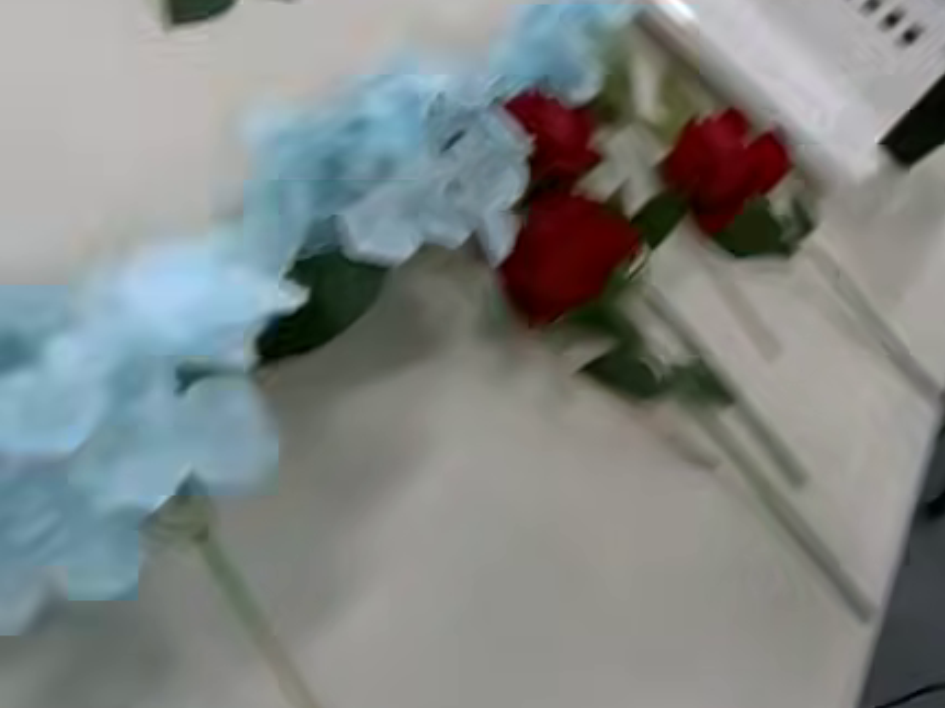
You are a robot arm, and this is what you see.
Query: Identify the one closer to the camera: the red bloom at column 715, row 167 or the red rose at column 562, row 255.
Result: the red rose
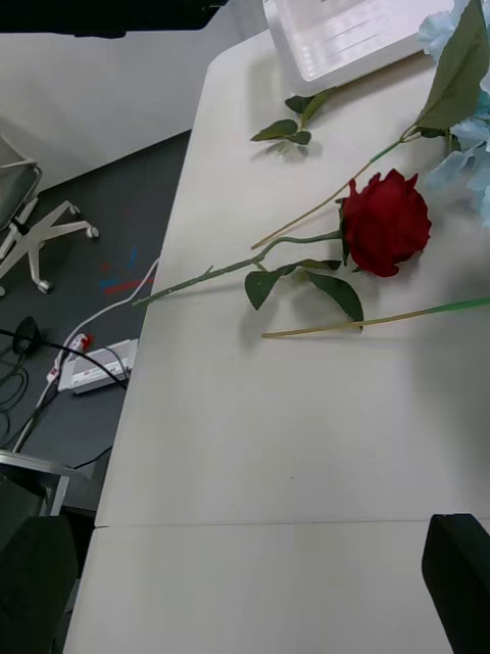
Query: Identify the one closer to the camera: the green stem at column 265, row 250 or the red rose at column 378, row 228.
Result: the red rose
